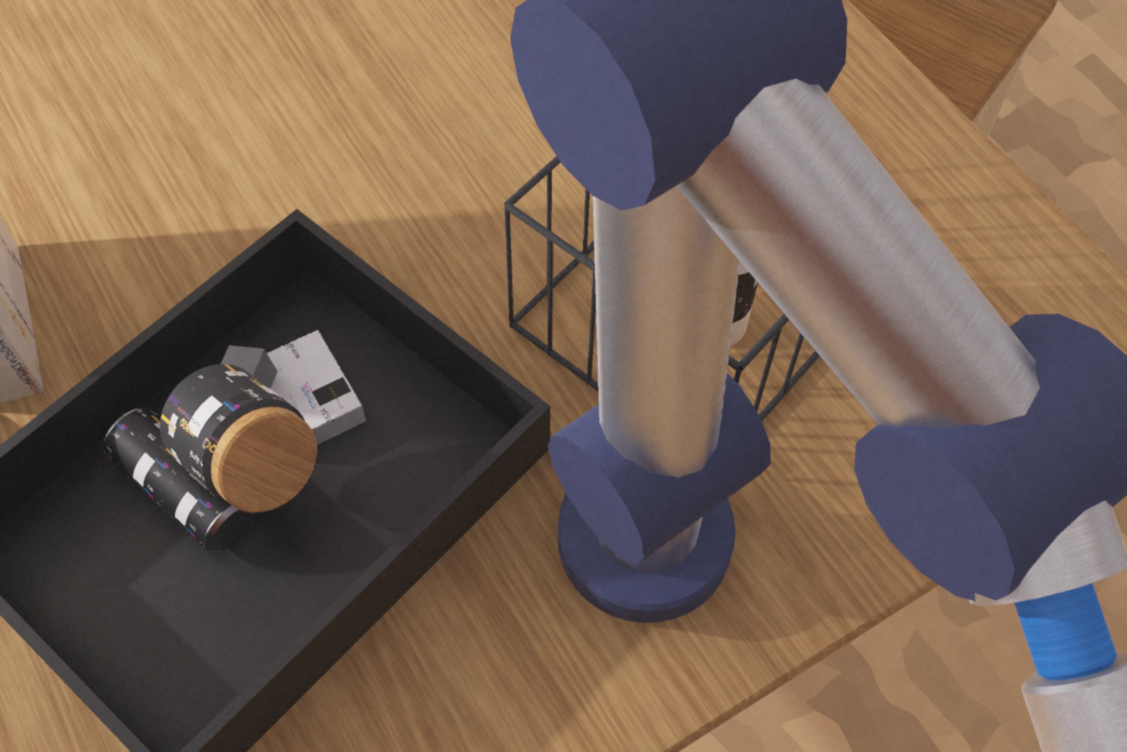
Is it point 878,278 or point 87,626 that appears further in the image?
point 87,626

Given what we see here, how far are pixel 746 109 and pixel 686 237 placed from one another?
0.096m

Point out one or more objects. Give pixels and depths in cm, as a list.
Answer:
- jar (239, 438): 92.9 cm

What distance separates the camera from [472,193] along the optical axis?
4.068 feet

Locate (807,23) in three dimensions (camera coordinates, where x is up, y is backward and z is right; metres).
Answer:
(0.160, -0.581, 0.111)

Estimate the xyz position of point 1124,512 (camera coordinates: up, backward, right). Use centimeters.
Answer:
(-22.3, -208.6, 91.2)

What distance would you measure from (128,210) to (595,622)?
600 mm

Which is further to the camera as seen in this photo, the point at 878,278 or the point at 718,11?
the point at 878,278

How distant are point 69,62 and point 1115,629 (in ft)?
5.497

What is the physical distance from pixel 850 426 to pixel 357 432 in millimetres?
427

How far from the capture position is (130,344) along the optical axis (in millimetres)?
1060

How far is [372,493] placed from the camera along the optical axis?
1.073 m

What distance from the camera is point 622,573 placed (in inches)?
39.61

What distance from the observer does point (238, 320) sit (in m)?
1.149

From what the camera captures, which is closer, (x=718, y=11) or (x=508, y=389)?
(x=718, y=11)

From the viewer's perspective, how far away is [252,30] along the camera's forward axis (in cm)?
134.6

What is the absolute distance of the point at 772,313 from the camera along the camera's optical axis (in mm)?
1174

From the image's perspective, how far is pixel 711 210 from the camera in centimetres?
61.7
